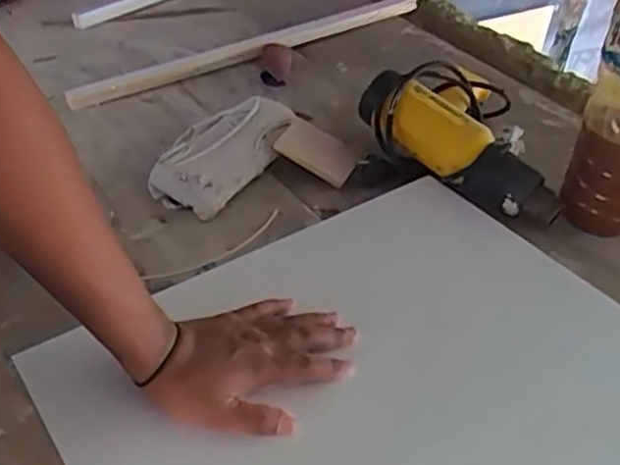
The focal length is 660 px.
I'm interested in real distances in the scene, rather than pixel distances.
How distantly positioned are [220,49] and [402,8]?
342mm

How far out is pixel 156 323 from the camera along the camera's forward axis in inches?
18.37

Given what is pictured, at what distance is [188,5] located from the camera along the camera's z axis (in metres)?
1.09

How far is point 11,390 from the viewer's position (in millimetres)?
1476

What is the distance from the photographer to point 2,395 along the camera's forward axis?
1.46m

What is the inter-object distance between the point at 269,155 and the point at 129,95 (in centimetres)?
25.0

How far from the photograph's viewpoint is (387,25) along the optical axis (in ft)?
3.33

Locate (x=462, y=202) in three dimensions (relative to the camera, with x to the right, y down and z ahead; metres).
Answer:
(0.163, -0.032, 0.707)

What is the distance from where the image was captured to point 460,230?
0.70 meters

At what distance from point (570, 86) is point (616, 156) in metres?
0.89

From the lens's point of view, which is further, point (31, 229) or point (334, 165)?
point (334, 165)

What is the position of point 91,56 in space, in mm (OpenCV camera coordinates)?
(-322, -260, 965)

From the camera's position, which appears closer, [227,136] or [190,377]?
[190,377]

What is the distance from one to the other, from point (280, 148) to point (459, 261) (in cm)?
23.5

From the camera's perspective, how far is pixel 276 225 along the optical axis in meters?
0.67

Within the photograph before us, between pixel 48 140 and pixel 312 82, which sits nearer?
pixel 48 140

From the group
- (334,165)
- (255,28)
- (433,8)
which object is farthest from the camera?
(433,8)

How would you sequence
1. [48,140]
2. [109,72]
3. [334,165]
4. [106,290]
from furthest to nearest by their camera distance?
[109,72] > [334,165] > [106,290] > [48,140]

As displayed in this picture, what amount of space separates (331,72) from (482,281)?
428mm

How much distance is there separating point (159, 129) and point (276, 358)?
423 millimetres

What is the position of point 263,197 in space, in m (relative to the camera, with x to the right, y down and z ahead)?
(-0.050, -0.038, 0.709)

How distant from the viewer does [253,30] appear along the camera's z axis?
1.05 meters

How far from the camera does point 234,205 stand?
0.70 metres
